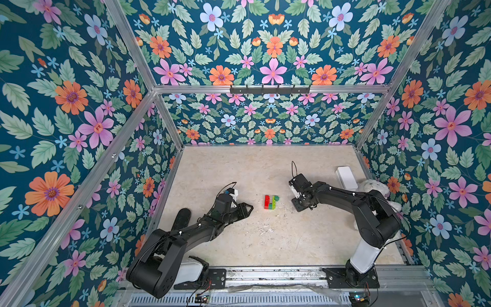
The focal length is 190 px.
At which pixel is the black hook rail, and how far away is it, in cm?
(232, 90), 93.1 cm
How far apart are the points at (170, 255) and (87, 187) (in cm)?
37.3
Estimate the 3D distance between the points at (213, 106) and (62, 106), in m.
0.604
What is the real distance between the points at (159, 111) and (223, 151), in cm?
41.5
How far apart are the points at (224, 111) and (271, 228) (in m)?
0.681
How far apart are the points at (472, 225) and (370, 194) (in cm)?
40.2
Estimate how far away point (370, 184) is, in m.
0.913
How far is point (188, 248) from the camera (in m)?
0.516
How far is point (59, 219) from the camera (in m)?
0.510
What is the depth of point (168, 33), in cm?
77.0
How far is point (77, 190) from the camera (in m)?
0.567
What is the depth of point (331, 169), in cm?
110.1
